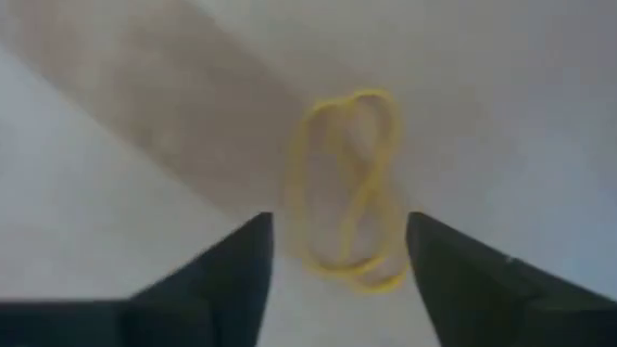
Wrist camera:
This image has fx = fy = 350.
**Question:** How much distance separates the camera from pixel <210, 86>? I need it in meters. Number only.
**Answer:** 0.109

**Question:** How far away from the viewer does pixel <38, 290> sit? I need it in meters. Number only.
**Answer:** 0.125

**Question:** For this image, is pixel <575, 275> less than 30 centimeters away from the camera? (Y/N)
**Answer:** Y.

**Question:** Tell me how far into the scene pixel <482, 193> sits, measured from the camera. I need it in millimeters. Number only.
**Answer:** 128

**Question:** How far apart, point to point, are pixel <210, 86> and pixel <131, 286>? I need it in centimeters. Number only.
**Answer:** 7.9

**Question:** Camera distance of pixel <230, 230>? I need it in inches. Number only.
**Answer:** 4.9

